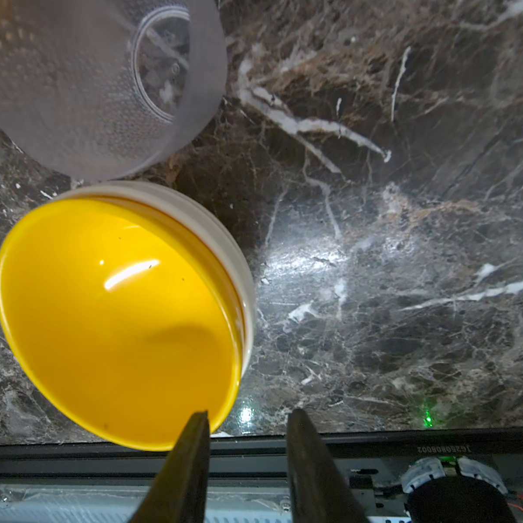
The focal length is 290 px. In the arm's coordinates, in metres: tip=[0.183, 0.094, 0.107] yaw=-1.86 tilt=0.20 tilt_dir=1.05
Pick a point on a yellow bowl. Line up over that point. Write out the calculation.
Yellow bowl: pixel (120, 303)
Going straight down, the gripper lands at: (277, 277)
Error right in the picture ≈ -0.085 m
Error up in the picture ≈ -0.005 m
Picture right, in the arm's axes = (cos(yaw), sin(yaw)) = (cos(-1.86), sin(-1.86)) = (-0.285, -0.958)
Picture up, in the arm's axes = (-sin(yaw), cos(yaw)) = (0.958, -0.285)
Move = error right × picture right + error up × picture up = -0.085 × (-0.285, -0.958) + (-0.005) × (0.958, -0.285) = (0.019, 0.083) m
Target = tip + move = (0.183, 0.094) + (0.019, 0.083) = (0.202, 0.177) m
Distance to move = √(0.019² + 0.083²) = 0.085 m
Lined up before the move (within 0.02 m)? 0.085 ≥ 0.02, so no
